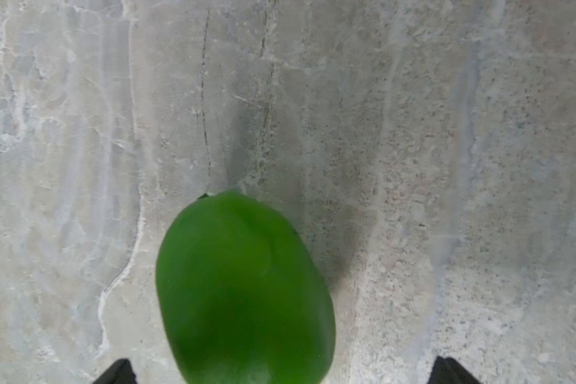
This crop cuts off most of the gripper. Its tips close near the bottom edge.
The planar move that aligns the end effector with the green lime is 0.9cm to the left and 2.4cm up.
Along the tool axis, the green lime sits beyond the tool tip by 0.7cm.
